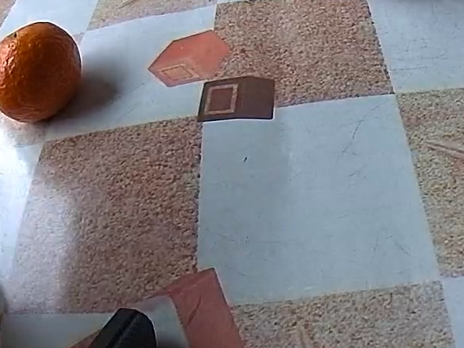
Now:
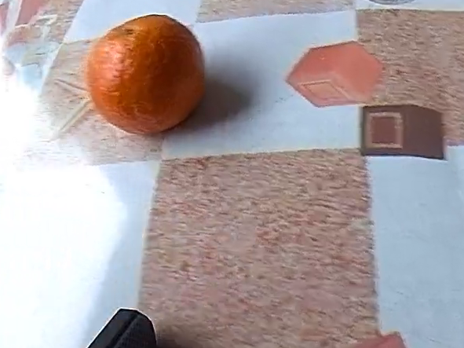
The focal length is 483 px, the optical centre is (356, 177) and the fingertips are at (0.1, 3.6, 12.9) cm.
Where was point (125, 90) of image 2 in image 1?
[10, 83]
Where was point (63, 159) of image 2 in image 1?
out of view
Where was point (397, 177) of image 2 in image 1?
[226, 136]
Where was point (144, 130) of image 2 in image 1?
[29, 118]
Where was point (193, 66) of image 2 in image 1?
[68, 62]
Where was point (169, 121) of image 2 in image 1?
[49, 109]
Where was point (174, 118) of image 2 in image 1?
[53, 106]
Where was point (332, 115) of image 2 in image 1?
[180, 92]
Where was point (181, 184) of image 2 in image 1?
[56, 159]
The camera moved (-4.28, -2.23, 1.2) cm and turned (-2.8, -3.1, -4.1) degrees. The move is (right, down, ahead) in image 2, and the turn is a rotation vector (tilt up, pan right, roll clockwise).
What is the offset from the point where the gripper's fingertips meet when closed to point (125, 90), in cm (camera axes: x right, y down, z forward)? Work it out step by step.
In image 1: (10, 83)
Lens distortion: too large to triangulate
Estimated depth ≈ 12.5 cm
Right of the camera ≈ -6.6 cm
Down from the camera ≈ -2.5 cm
From the fingertips = (right, down, depth) − fingertips = (-6.6, -2.5, 12.5) − (0.1, 3.6, 12.9) = (-6.7, -6.1, -0.4) cm
Between the fingers? no
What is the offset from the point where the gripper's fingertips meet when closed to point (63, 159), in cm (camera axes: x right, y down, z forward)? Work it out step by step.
In image 1: out of view, so can't triangulate
Estimated depth ≈ 14.2 cm
Right of the camera ≈ -9.9 cm
Down from the camera ≈ -0.6 cm
From the fingertips = (right, down, depth) − fingertips = (-9.9, -0.6, 14.2) − (0.1, 3.6, 12.9) = (-10.0, -4.2, 1.3) cm
Between the fingers? no
